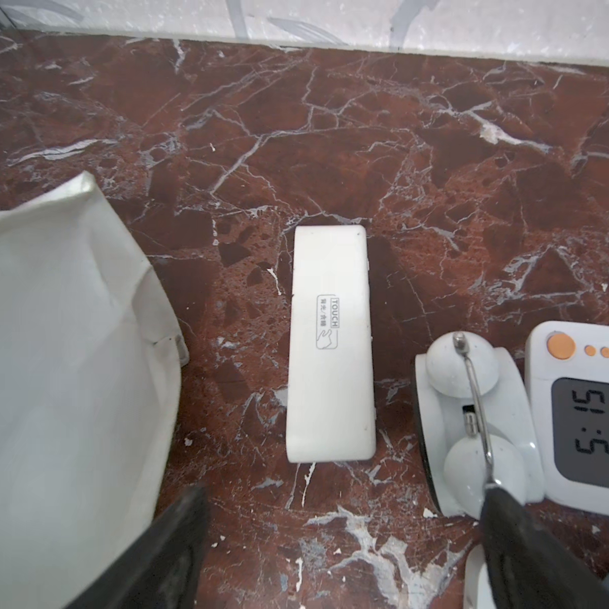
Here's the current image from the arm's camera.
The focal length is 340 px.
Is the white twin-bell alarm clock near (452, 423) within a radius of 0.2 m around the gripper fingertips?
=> yes
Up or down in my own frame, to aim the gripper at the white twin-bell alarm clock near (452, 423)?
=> down
